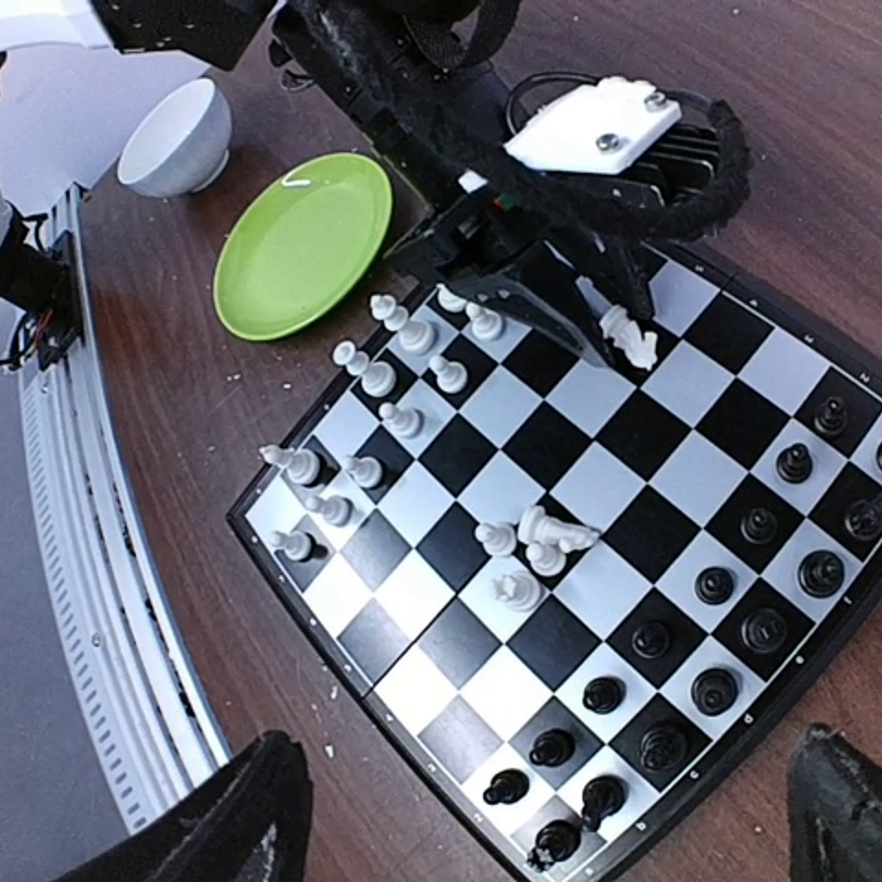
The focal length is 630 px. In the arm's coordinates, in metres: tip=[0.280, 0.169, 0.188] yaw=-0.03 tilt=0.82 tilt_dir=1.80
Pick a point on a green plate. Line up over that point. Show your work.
Green plate: at (311, 234)
Spot straight below the gripper: (652, 704)
Gap right in the image ≈ -0.208 m
Gap up in the image ≈ 0.296 m
Image right, in the arm's axes = (cos(yaw), sin(yaw)) = (cos(-0.03), sin(-0.03)) = (1.000, -0.030)
Image up, in the arm's axes = (-sin(yaw), cos(yaw)) = (0.030, 1.000)
Move = gap right × image right + gap up × image up = -0.208 × (1.000, -0.030) + 0.296 × (0.030, 1.000) = (-0.199, 0.302) m
Goal = tip + move = (0.280, 0.169) + (-0.199, 0.302) = (0.081, 0.471) m
Distance to move = √((-0.199)² + 0.302²) = 0.362 m
Already lined up (within 0.02 m)? 0.362 ≥ 0.02, so no
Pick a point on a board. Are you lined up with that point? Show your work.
Board: at (658, 458)
Spot straight below the gripper: (652, 704)
Gap right in the image ≈ 0.010 m
Gap up in the image ≈ 0.104 m
Image right, in the arm's axes = (cos(yaw), sin(yaw)) = (cos(-0.03), sin(-0.03)) = (1.000, -0.030)
Image up, in the arm's axes = (-sin(yaw), cos(yaw)) = (0.030, 1.000)
Move = gap right × image right + gap up × image up = 0.010 × (1.000, -0.030) + 0.104 × (0.030, 1.000) = (0.013, 0.104) m
Goal = tip + move = (0.280, 0.169) + (0.013, 0.104) = (0.293, 0.273) m
Distance to move = √(0.013² + 0.104²) = 0.105 m
Lined up (within 0.02 m)? 0.105 ≥ 0.02, so no
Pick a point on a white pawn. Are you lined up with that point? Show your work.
White pawn: at (449, 372)
Spot straight below the gripper: (652, 704)
Gap right in the image ≈ -0.087 m
Gap up in the image ≈ 0.158 m
Image right, in the arm's axes = (cos(yaw), sin(yaw)) = (cos(-0.03), sin(-0.03)) = (1.000, -0.030)
Image up, in the arm's axes = (-sin(yaw), cos(yaw)) = (0.030, 1.000)
Move = gap right × image right + gap up × image up = -0.087 × (1.000, -0.030) + 0.158 × (0.030, 1.000) = (-0.082, 0.161) m
Goal = tip + move = (0.280, 0.169) + (-0.082, 0.161) = (0.198, 0.330) m
Distance to move = √((-0.082)² + 0.161²) = 0.181 m
Lined up (within 0.02 m)? 0.181 ≥ 0.02, so no
